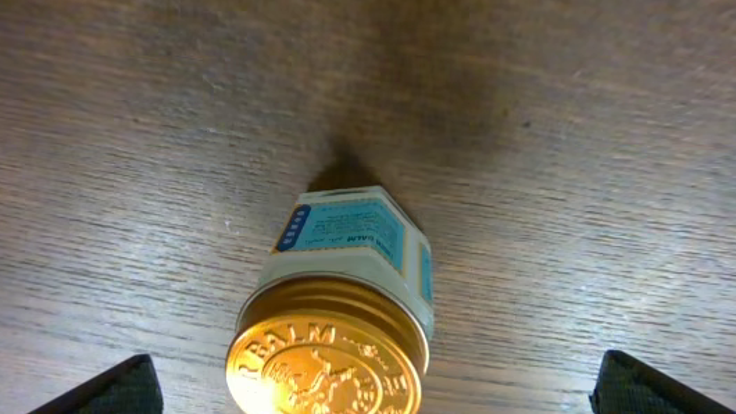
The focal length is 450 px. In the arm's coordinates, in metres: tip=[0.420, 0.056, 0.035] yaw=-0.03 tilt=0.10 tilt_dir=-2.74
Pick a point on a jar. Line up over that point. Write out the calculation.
Jar: pixel (329, 350)
Where the gripper would land: (377, 377)
Gap right in the picture ≈ -0.007 m
Gap up in the picture ≈ 0.015 m
Picture right, in the arm's axes = (cos(yaw), sin(yaw)) = (cos(-0.03), sin(-0.03)) = (1.000, -0.030)
Picture up, in the arm's axes = (-sin(yaw), cos(yaw)) = (0.030, 1.000)
Move = gap right * picture right + gap up * picture up = -0.007 * (1.000, -0.030) + 0.015 * (0.030, 1.000) = (-0.007, 0.015) m
New position = tip + move = (0.420, 0.056) + (-0.007, 0.015) = (0.413, 0.071) m
Distance to move = sqrt((-0.007)^2 + 0.015^2) = 0.017 m
Lined up already (within 0.02 m)? 0.017 < 0.02, so yes
